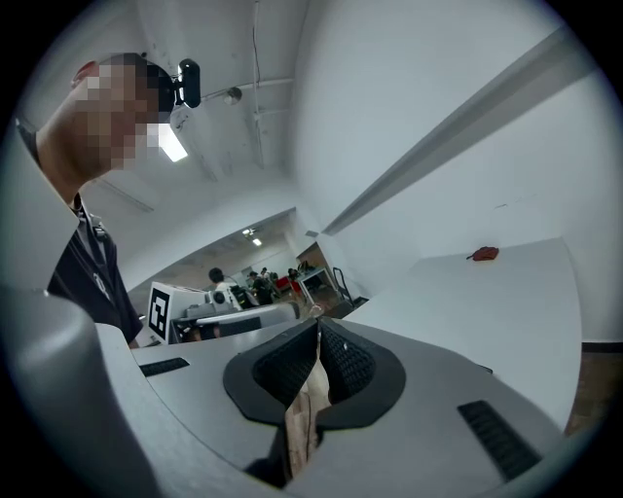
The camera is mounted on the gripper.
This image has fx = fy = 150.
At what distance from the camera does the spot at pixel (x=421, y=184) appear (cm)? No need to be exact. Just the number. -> 71
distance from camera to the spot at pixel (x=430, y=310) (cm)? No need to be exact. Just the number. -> 48
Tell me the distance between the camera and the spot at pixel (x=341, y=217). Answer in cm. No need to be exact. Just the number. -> 163
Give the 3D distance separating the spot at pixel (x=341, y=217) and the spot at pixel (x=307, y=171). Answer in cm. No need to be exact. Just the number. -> 70
